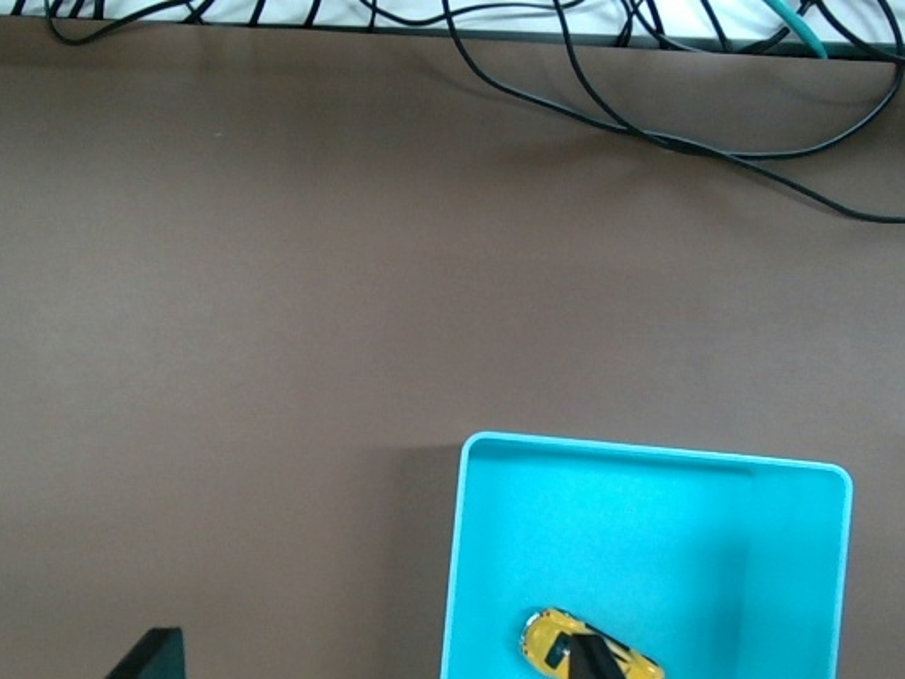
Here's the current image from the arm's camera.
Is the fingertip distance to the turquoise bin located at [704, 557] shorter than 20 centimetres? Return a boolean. false
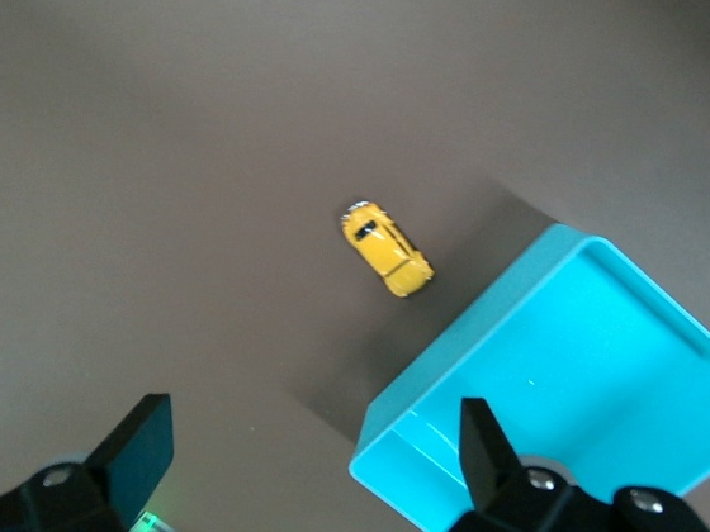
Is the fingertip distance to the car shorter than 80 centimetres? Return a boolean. true
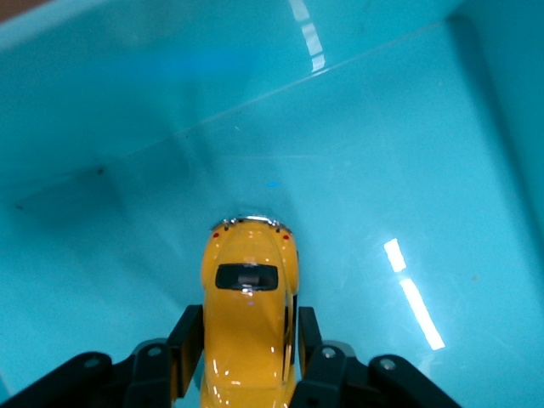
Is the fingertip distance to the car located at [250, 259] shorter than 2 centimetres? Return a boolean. false
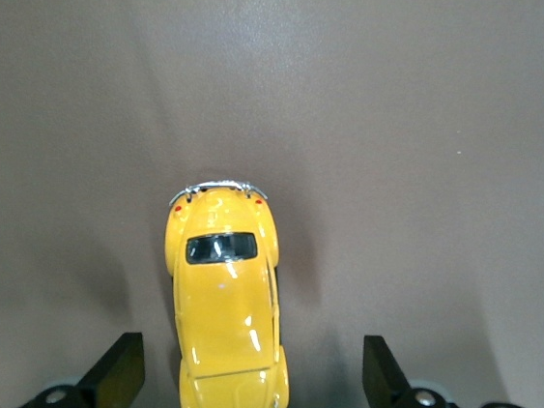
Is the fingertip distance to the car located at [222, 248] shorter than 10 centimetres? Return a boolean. true
